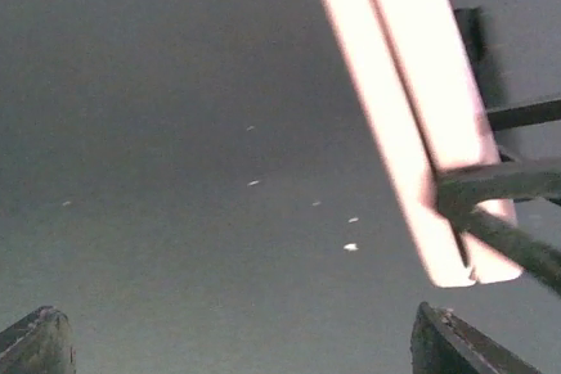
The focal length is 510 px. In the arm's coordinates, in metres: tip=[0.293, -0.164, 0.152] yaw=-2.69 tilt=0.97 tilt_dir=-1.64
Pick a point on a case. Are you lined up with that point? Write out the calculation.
Case: at (395, 53)
Going straight down, the gripper lands at: (43, 337)
Gap right in the picture ≈ 0.070 m
Gap up in the picture ≈ 0.093 m
Picture right, in the arm's axes = (cos(yaw), sin(yaw)) = (cos(-2.69), sin(-2.69)) = (-0.900, -0.436)
Picture up, in the arm's axes = (-sin(yaw), cos(yaw)) = (0.436, -0.900)
Move = gap right × picture right + gap up × picture up = 0.070 × (-0.900, -0.436) + 0.093 × (0.436, -0.900) = (-0.022, -0.114) m
New position = tip + move = (0.293, -0.164) + (-0.022, -0.114) = (0.271, -0.278) m
Distance to move = √((-0.022)² + (-0.114)²) = 0.116 m
Lined up (within 0.02 m)? 0.116 ≥ 0.02, so no
